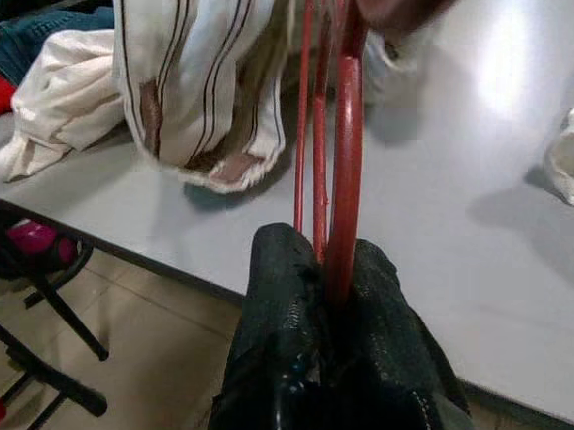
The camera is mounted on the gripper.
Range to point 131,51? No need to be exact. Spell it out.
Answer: Eight inches.
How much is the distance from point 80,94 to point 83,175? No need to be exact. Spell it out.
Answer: Three inches.
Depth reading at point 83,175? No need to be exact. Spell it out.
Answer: Fourteen inches.
